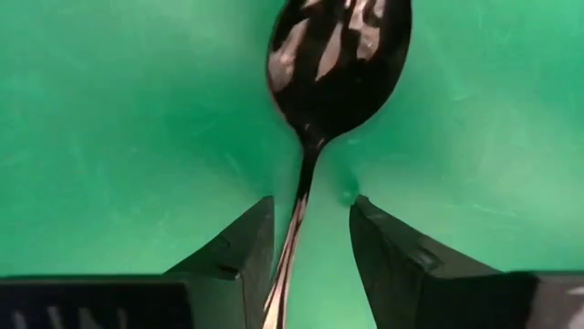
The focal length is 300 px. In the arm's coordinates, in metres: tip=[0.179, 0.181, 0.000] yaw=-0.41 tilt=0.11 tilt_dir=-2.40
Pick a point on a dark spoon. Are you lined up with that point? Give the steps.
Dark spoon: at (338, 63)
Where the gripper would land: (317, 205)
Offset right in the picture ≈ 0.004 m
Offset up in the picture ≈ 0.053 m
Picture right, in the arm's axes = (cos(yaw), sin(yaw)) = (cos(-0.41), sin(-0.41)) = (0.917, -0.399)
Picture up, in the arm's axes = (-sin(yaw), cos(yaw)) = (0.399, 0.917)
Move = offset right × picture right + offset up × picture up = 0.004 × (0.917, -0.399) + 0.053 × (0.399, 0.917) = (0.025, 0.047) m
Target = tip + move = (0.179, 0.181) + (0.025, 0.047) = (0.204, 0.228) m
Distance to move = √(0.025² + 0.047²) = 0.053 m
Lined up (within 0.02 m)? 0.053 ≥ 0.02, so no
